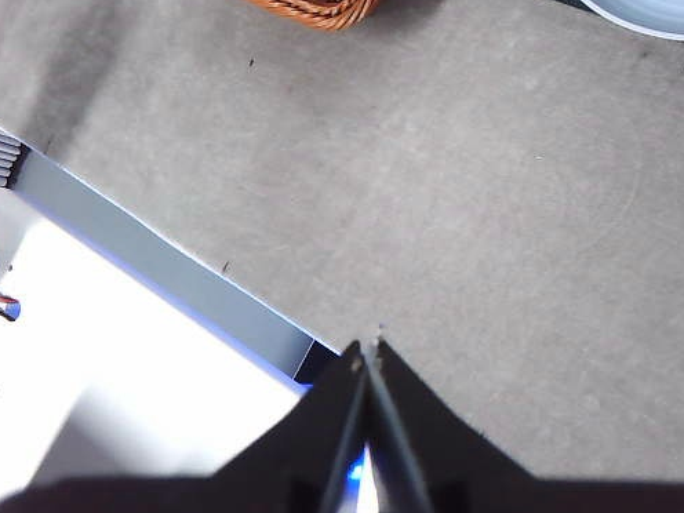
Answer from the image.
Q1. Give me the depth of the spot at pixel (582, 31).
A1. Depth: 37.6 cm.

Q2. What's the camera depth reading for the spot at pixel (552, 264)?
A2. Close to 36.9 cm.

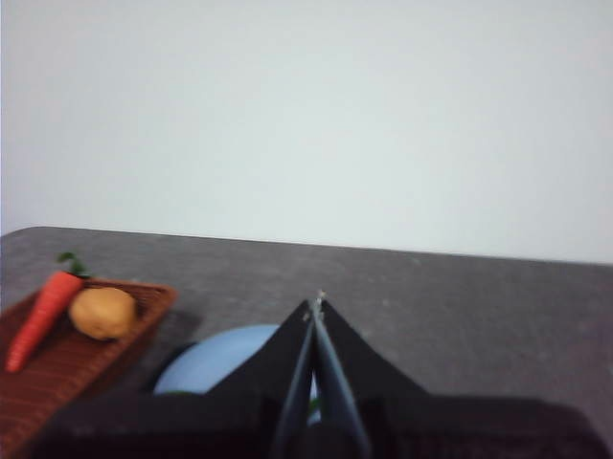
Q3. Give me the depth of the spot at pixel (71, 93).
A3. Depth: 83.1 cm.

Q4. What's the camera depth reading for the spot at pixel (47, 111)?
A4. Close to 85.9 cm.

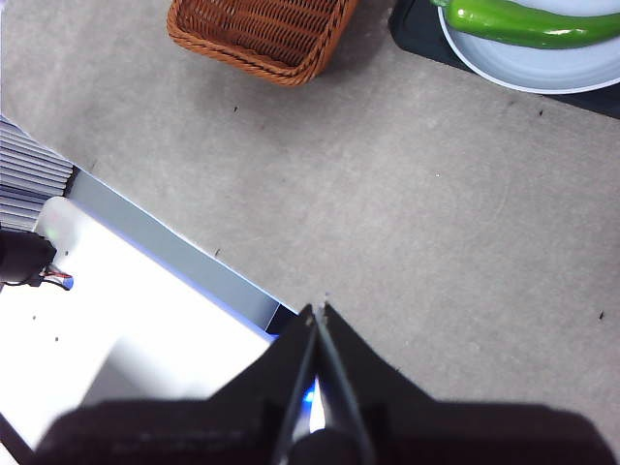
Q5. Give me the depth of the spot at pixel (517, 190).
A5. Depth: 35.9 cm.

Q6. What's the camera depth reading for the spot at pixel (216, 207)?
A6. Close to 47.2 cm.

